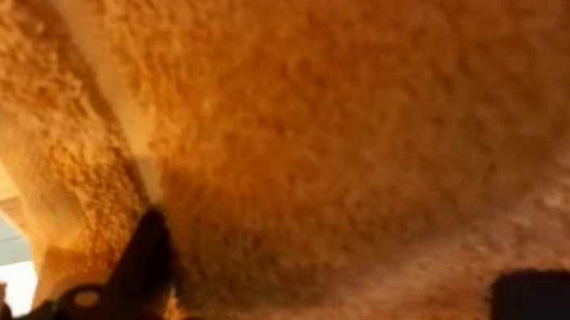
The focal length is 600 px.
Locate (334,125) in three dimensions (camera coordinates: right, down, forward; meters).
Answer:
(0.009, -0.007, 0.115)

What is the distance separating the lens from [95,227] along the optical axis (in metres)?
0.136

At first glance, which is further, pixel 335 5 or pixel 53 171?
pixel 53 171

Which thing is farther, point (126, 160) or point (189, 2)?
point (126, 160)

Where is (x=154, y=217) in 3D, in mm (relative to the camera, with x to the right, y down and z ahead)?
(-30, 13, 136)

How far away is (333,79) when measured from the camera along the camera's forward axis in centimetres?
11.1

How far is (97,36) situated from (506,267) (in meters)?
0.095

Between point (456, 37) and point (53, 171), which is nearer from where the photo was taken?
point (456, 37)

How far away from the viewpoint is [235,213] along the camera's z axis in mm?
128

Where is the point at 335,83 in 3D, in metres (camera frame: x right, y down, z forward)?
(0.009, -0.014, 0.112)

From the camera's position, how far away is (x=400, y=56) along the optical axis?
107 millimetres

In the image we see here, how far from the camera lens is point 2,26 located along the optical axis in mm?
108

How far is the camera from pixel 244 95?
117 millimetres

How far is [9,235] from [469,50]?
0.168 metres

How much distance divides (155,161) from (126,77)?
20 millimetres

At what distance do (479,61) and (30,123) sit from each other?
8.9 centimetres

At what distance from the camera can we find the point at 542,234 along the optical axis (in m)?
0.122

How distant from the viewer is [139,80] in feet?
0.398

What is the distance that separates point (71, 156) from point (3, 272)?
94 millimetres

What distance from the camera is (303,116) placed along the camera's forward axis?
0.378 ft

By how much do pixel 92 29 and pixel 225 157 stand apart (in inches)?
1.44
